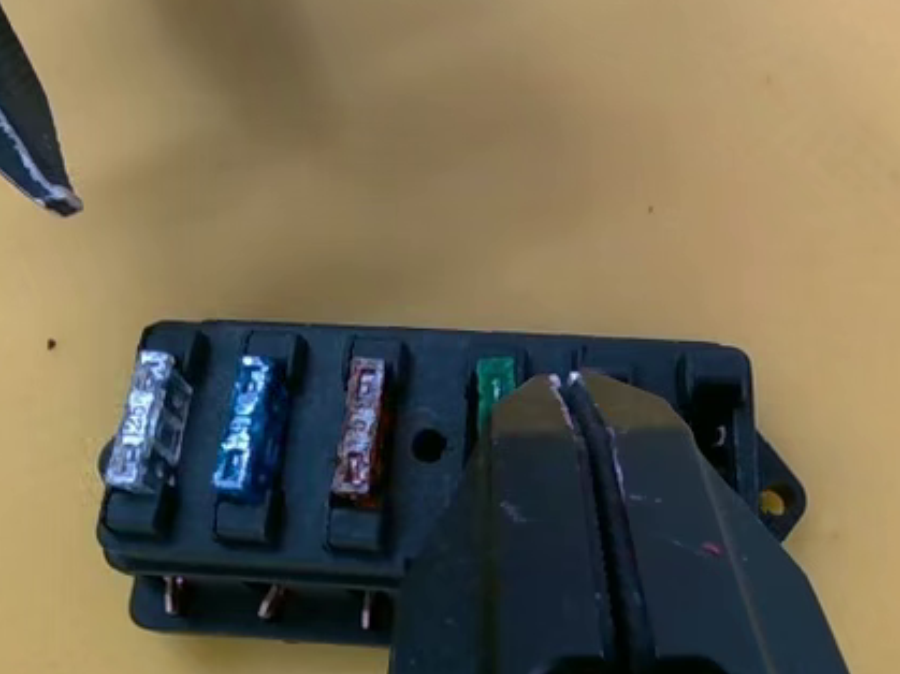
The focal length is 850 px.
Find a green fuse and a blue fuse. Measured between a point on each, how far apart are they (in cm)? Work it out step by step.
Green fuse: pixel (495, 372), depth ≈ 12.6 cm
Blue fuse: pixel (256, 430), depth ≈ 12.0 cm
Difference across the image ≈ 3.5 cm
Depth difference = 12.6 - 12.0 = 0.6 cm
Total distance = √(difference across the image² + depth difference²) = √(3.5² + 0.6²) = 3.6 cm
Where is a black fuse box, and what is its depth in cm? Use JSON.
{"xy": [273, 569], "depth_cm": 11.8}
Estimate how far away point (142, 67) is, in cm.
17.3
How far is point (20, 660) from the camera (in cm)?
13.5
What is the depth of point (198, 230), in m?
0.160
